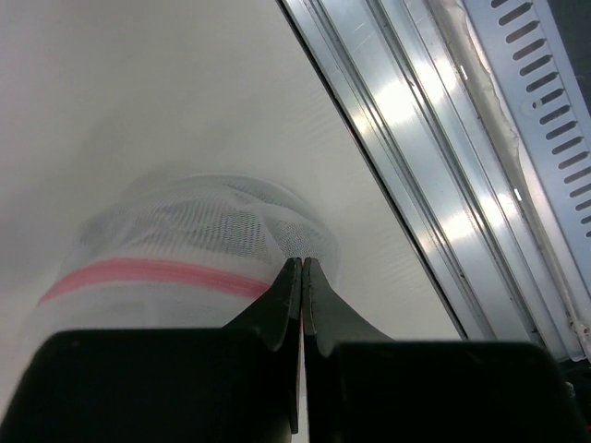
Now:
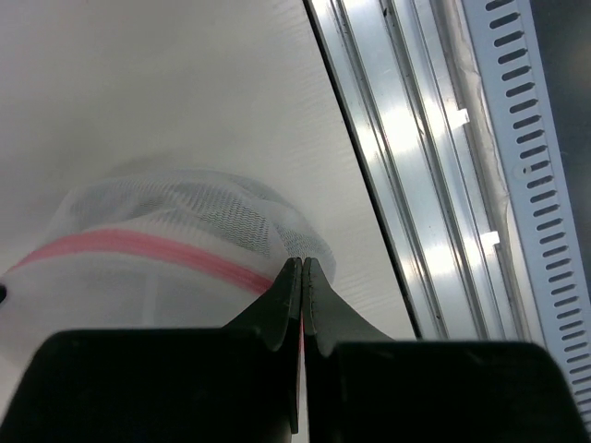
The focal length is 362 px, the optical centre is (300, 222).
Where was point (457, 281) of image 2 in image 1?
[476, 237]
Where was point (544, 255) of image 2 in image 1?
[571, 195]
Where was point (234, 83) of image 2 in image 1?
[208, 72]
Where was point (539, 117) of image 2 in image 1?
[544, 41]
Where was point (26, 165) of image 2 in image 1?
[42, 187]
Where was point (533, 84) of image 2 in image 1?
[530, 4]
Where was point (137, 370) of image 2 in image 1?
on the gripper
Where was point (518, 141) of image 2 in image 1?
[522, 73]
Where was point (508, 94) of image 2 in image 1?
[501, 22]
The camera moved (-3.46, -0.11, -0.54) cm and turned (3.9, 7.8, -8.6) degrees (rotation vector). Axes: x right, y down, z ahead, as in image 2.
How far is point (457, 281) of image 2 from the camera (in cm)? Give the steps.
Same point in image 1: (476, 237)
Lens distortion: small
Corrected for the turn = (476, 237) rotated by (-3.9, -7.8, 8.6) degrees = (414, 282)
Shift in x = 414 − 457 = -43 px
Pixels from centre = 414 − 300 = 114 px
Depth = (focal length × move right − pixels from centre × move ahead) / shift = (362 × (-3.46) − 114 × (-0.54)) / (-43) = (-1252.52 − (-61.56)) / (-43) = -1190.96 / (-43) = 27.7 cm
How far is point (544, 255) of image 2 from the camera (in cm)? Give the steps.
Same point in image 1: (571, 195)
Lens distortion: small
Corrected for the turn = (571, 195) rotated by (-3.9, -7.8, 8.6) degrees = (500, 255)
Shift in x = 500 − 544 = -44 px
Pixels from centre = 500 − 300 = 200 px
Depth = (focal length × move right − pixels from centre × move ahead) / shift = (362 × (-3.46) − 200 × (-0.54)) / (-44) = (-1252.52 − (-108)) / (-44) = -1144.52 / (-44) = 26.0 cm
